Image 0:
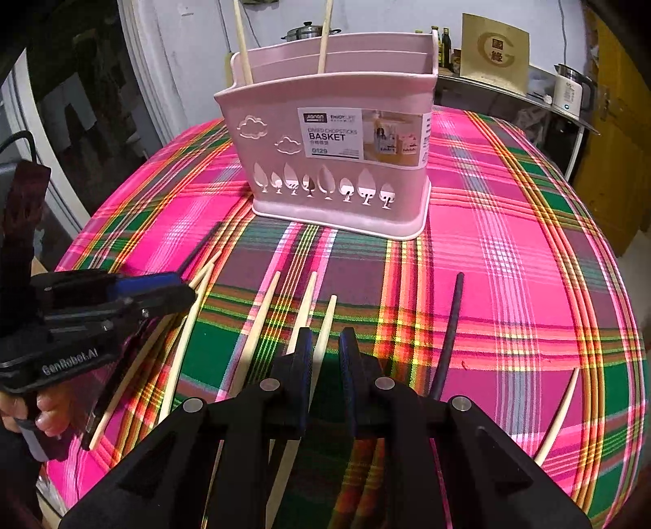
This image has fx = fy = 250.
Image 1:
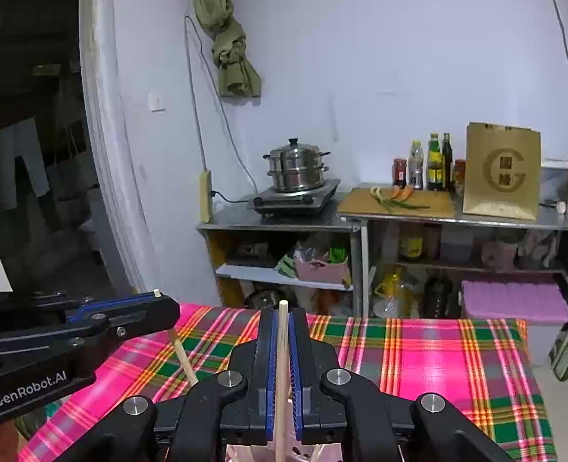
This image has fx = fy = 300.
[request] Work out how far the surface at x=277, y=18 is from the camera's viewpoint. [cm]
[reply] 132.5 cm
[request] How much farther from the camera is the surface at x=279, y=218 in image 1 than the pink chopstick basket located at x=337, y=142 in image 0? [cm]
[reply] 112.3 cm
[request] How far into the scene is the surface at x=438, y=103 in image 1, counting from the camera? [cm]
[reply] 118.9 cm
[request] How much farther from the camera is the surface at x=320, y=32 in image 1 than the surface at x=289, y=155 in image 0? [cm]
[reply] 112.8 cm
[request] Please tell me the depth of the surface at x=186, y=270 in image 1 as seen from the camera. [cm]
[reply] 133.5 cm
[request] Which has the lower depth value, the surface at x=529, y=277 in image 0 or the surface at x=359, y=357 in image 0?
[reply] the surface at x=359, y=357 in image 0
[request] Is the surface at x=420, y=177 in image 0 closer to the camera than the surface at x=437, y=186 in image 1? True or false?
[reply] true
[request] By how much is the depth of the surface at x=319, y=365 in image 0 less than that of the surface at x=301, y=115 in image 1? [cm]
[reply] 136.8 cm
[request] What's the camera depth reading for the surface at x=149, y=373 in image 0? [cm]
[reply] 12.6 cm
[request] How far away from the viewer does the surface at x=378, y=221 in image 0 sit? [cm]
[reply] 16.7 cm
